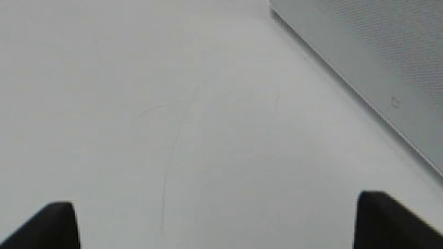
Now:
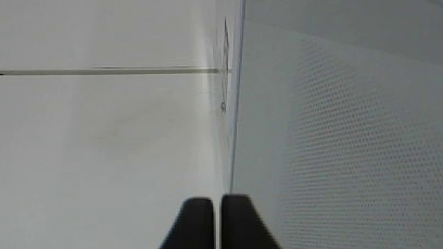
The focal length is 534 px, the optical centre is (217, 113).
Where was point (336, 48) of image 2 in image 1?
out of view
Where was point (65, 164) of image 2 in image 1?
out of view
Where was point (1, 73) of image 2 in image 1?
out of view
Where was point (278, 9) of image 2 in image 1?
out of view
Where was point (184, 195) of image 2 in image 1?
out of view
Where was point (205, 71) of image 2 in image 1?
out of view
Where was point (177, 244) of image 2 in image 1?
on the gripper
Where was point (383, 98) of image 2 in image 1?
out of view
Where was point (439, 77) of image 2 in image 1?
out of view
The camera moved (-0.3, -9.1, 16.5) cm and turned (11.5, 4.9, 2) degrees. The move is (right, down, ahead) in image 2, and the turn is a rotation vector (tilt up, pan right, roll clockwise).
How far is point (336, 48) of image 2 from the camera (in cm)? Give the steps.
Same point in image 1: out of view, so can't triangulate
Depth: about 22.2 cm
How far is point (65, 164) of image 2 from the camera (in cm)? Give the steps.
Same point in image 1: out of view, so can't triangulate
Depth: about 46.3 cm
